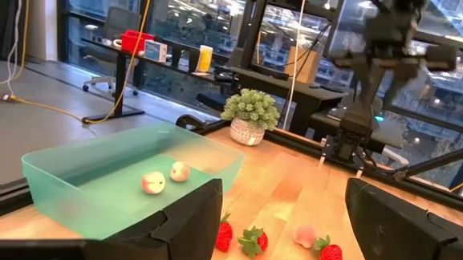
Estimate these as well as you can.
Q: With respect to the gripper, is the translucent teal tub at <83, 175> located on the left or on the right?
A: Left.
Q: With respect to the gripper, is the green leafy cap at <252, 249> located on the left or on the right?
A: Left.
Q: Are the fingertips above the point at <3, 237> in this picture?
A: Yes.
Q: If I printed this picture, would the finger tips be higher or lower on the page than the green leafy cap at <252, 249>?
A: Higher.
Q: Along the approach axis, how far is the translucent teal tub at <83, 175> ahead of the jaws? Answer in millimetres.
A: Approx. 240 mm.
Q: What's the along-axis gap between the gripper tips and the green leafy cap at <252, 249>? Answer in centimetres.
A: Approx. 16.6 cm.
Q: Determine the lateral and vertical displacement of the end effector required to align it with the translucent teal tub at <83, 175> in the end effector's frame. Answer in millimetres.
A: 266 mm left / 110 mm down.
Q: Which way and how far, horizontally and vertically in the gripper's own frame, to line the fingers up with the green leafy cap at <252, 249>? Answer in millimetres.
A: 19 mm left / 176 mm down.
